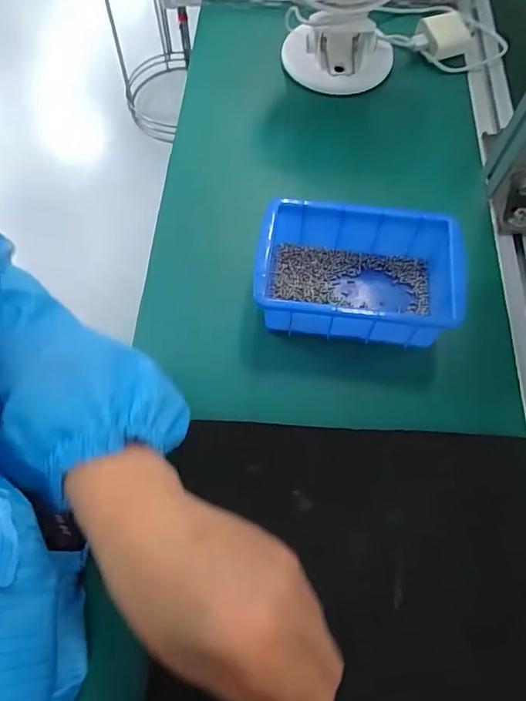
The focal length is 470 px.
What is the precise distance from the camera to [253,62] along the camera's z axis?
0.518 meters

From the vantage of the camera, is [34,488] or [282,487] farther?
[282,487]

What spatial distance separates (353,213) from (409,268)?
7.0 cm

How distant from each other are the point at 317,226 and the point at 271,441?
0.172 meters

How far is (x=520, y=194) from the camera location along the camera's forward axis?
0.406 m

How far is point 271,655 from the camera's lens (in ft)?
0.613

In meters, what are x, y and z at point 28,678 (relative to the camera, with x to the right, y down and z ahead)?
(-0.091, 0.127, 0.184)

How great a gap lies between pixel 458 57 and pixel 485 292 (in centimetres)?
28.0

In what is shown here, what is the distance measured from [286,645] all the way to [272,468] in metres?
0.140

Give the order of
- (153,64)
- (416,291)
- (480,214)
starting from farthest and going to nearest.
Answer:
1. (153,64)
2. (480,214)
3. (416,291)

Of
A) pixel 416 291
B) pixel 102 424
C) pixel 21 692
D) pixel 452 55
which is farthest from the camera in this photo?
pixel 452 55

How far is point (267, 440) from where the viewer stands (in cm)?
33.3

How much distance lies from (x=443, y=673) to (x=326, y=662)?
1.029 feet

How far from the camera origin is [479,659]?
1.384 ft

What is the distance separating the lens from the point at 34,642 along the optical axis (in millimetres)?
192

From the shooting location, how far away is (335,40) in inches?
19.36

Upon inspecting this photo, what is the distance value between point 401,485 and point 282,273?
185 millimetres

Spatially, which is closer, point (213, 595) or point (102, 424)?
point (213, 595)

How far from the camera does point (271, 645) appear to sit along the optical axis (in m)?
0.188

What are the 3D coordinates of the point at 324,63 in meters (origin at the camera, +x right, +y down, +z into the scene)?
(0.065, -0.303, 0.499)

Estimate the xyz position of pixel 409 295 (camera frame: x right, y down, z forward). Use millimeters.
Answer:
(118, -45, 383)

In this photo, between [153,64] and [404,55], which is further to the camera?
[153,64]

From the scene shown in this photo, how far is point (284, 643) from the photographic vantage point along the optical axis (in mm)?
189
